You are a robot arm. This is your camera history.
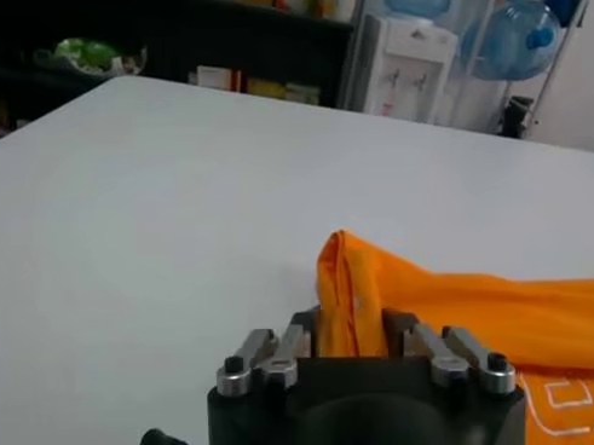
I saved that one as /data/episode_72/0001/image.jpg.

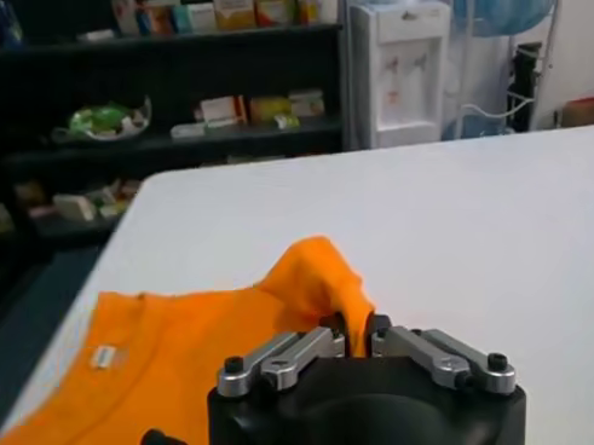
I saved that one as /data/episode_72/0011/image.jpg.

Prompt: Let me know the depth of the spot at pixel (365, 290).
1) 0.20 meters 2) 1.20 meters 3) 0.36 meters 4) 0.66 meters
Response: 3

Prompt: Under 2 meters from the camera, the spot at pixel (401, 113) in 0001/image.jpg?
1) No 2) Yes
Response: 2

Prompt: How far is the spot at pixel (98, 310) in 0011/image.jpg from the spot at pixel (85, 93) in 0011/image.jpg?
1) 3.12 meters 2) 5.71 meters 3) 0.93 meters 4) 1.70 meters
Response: 4

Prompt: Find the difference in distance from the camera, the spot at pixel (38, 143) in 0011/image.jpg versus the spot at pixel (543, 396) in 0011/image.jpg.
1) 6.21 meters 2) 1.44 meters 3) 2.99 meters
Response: 2

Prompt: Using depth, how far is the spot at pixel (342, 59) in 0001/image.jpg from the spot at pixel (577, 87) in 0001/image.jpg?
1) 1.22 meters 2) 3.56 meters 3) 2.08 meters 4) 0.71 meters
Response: 1

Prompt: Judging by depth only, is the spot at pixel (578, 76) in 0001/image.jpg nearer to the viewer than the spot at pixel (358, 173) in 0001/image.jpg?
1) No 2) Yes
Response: 1

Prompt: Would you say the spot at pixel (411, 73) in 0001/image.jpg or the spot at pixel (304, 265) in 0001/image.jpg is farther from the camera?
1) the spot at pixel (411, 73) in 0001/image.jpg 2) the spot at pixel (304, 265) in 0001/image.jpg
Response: 1

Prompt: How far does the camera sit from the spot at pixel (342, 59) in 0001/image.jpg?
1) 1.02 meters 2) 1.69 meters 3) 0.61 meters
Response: 2

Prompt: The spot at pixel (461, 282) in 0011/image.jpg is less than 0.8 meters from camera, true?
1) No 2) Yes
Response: 2

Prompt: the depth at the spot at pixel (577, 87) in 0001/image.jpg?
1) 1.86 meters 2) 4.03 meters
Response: 1

